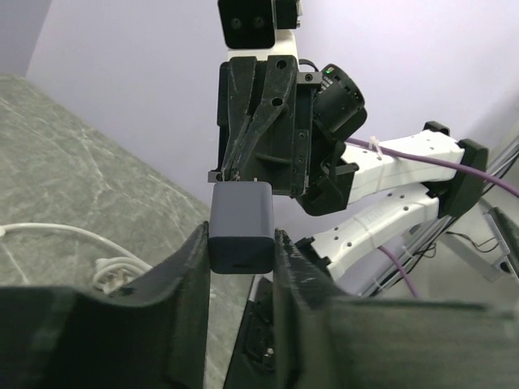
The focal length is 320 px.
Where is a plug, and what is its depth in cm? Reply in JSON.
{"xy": [241, 228], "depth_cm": 12.9}
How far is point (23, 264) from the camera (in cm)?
36.0
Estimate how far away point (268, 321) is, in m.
0.513
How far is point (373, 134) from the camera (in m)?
0.722
